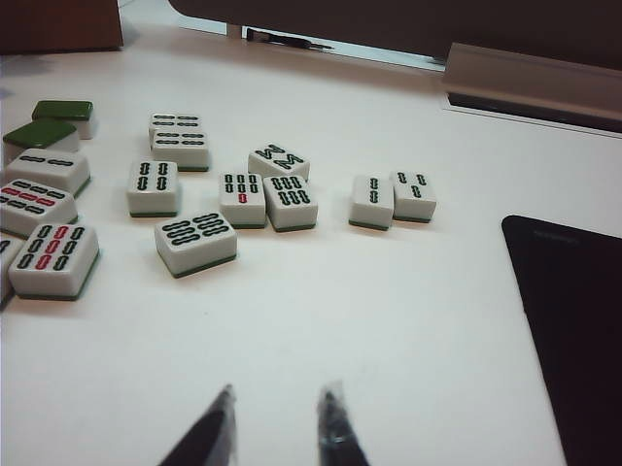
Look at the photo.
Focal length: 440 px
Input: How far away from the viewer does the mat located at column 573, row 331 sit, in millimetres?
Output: About 285 mm.
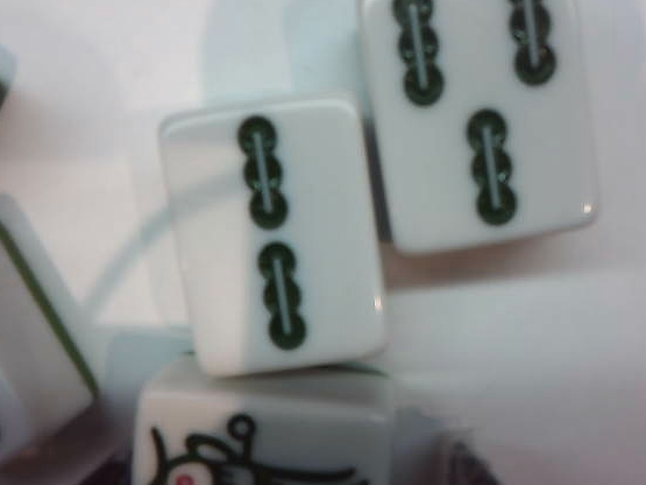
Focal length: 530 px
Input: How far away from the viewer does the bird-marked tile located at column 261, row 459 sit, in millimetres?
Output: About 89 mm.
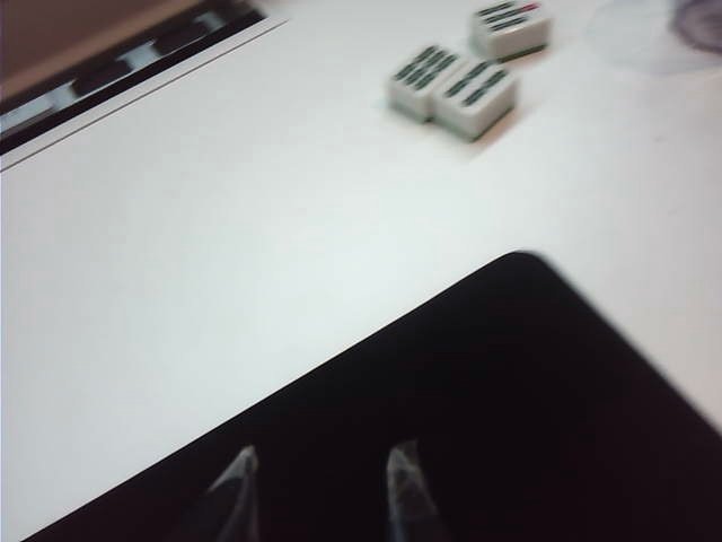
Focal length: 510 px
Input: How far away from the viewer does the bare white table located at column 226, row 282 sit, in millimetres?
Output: About 280 mm.
